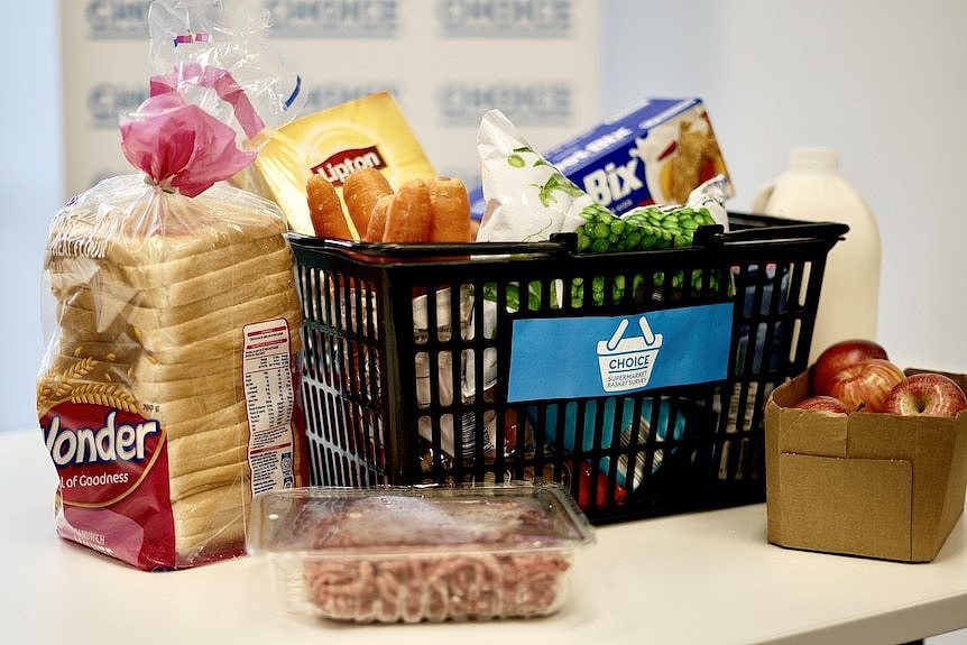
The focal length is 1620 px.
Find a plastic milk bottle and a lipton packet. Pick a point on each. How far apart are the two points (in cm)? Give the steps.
Plastic milk bottle: pixel (847, 256), depth ≈ 131.3 cm
Lipton packet: pixel (337, 153), depth ≈ 127.3 cm
Offset across the image ≈ 41.7 cm
Depth offset = 131.3 − 127.3 = 4.0 cm
Straight-line distance = √(offset across the image² + depth offset²) = √(41.7² + 4.0²) = 41.9 cm
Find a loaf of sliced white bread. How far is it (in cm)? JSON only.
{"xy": [172, 337], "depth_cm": 104.5}
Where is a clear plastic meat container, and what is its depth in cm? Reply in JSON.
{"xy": [420, 550], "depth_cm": 97.2}
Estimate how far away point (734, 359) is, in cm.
116.2
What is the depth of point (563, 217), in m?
1.105
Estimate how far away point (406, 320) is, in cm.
104.2
